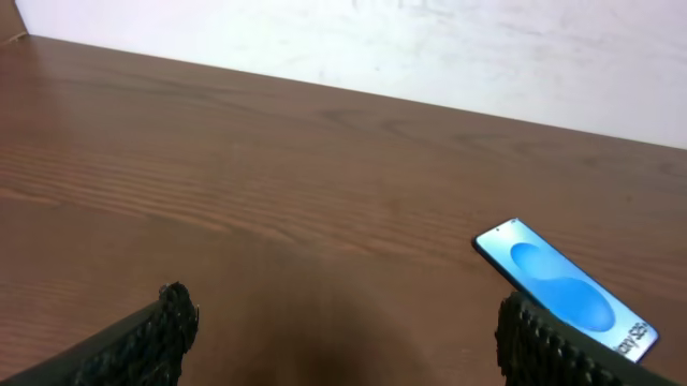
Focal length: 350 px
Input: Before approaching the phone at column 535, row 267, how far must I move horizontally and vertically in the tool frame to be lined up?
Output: Right 184 mm, down 141 mm.
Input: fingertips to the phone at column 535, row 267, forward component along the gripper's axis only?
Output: 201 mm.
